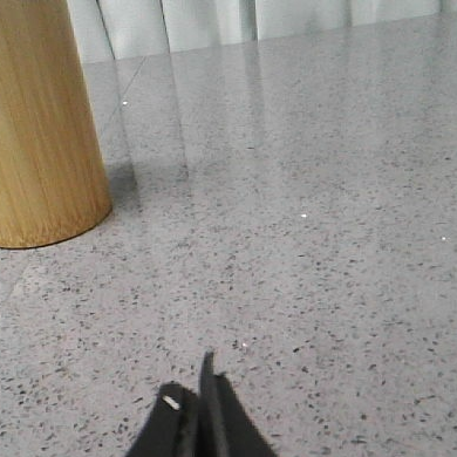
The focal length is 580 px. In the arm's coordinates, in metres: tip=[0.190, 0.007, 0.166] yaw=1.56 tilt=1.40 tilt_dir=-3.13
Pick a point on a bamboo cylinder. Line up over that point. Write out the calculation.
Bamboo cylinder: at (19, 118)
Spot straight below the gripper: below the picture
Error right in the picture ~ -0.084 m
Error up in the picture ~ 0.201 m
Picture right, in the arm's axes = (cos(yaw), sin(yaw)) = (cos(1.56), sin(1.56)) = (0.011, 1.000)
Picture up, in the arm's axes = (-sin(yaw), cos(yaw)) = (-1.000, 0.011)
Move = error right * picture right + error up * picture up = -0.084 * (0.011, 1.000) + 0.201 * (-1.000, 0.011) = (-0.202, -0.082) m
Target = tip + move = (0.190, 0.007) + (-0.202, -0.082) = (-0.012, -0.075) m
Distance to move = sqrt((-0.202)**2 + (-0.082)**2) = 0.218 m
Lined up already (within 0.02 m)? 0.218 >= 0.02, so no
